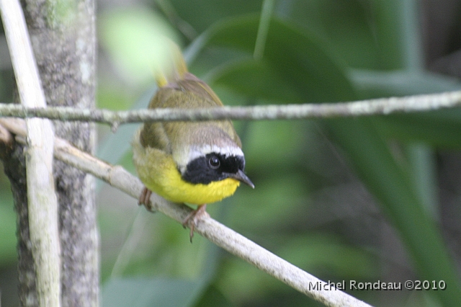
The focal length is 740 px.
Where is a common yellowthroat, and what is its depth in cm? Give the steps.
Pixel: (187, 146)
Edge pixels: (173, 47), (191, 237)
Size in pixels = sqrt((191 - 173)^2 + (237 - 47)^2) = 191 px
True size ≈ 8.5 cm
Depth = focal length * true size / size in pixels = 740 * 8.5 / 191 = 32.9 cm
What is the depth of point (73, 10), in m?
0.290
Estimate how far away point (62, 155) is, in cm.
28.7
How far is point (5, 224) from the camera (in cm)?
48.0
